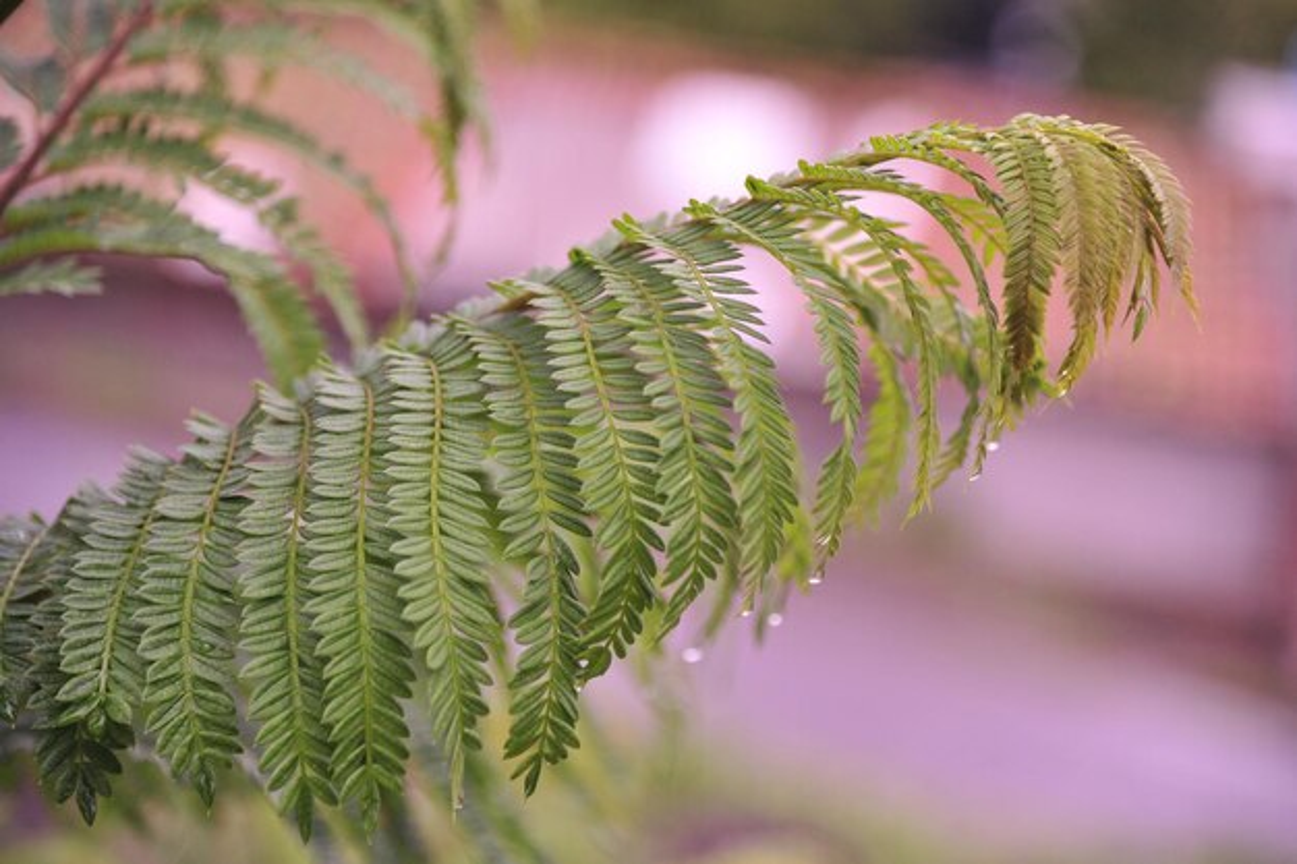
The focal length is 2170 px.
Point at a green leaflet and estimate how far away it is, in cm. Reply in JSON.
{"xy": [537, 539], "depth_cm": 36.9}
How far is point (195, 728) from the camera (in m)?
0.37
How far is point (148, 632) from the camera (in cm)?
37.0
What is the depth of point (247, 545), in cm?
37.9
